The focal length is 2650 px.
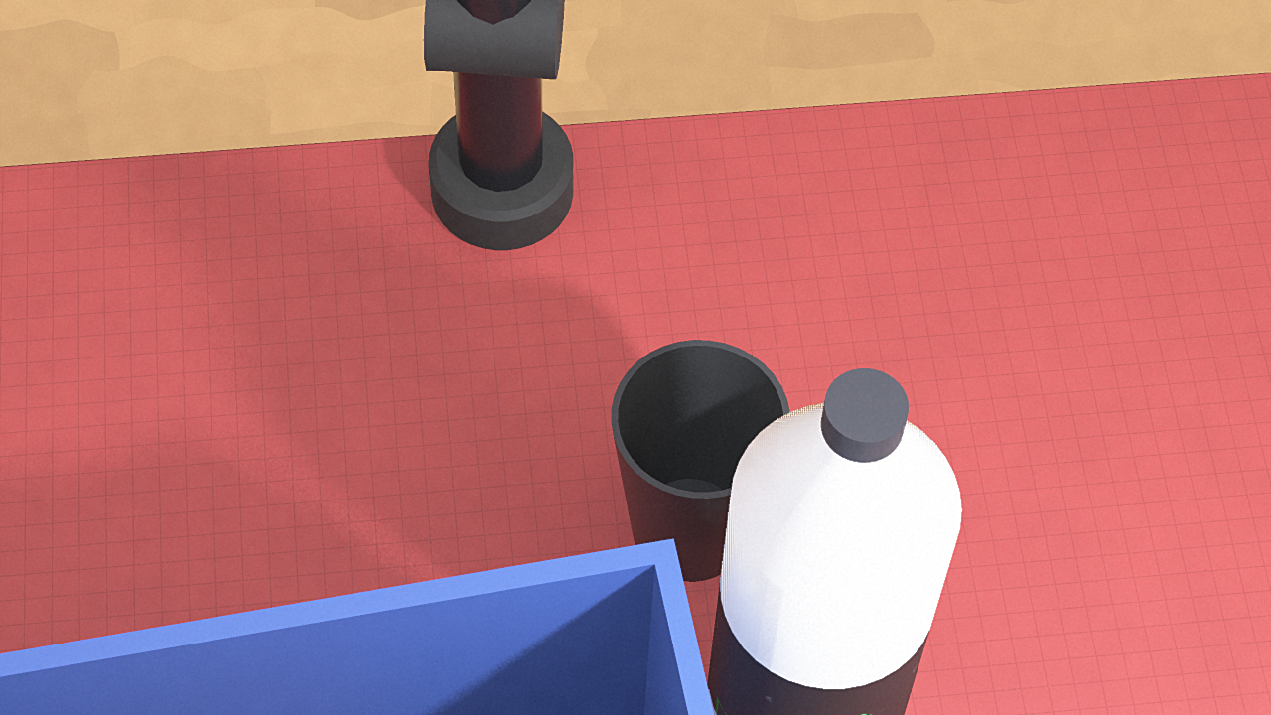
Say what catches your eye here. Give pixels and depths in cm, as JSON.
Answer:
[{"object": "cup", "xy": [689, 443], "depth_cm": 124.2}]

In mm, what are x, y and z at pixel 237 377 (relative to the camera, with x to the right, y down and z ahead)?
(-194, 10, 1293)

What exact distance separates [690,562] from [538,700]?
0.469ft

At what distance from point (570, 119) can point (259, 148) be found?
0.976m

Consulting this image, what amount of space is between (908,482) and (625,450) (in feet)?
0.701

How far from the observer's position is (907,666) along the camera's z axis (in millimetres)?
1067

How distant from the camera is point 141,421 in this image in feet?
4.198

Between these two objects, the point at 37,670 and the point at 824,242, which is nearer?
the point at 37,670

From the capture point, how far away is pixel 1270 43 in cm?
237.8

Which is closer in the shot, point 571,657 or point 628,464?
point 571,657

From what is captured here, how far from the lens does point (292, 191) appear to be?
1.347 m

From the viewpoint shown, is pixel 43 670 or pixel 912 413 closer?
pixel 43 670

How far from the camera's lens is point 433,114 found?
231.9 centimetres

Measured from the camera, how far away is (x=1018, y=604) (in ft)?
4.078

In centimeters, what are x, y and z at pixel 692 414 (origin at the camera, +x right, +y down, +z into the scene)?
(2.6, 2.6, 122.3)

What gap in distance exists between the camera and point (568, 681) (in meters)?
1.091

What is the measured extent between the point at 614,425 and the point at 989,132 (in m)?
0.325

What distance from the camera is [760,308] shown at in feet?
4.328
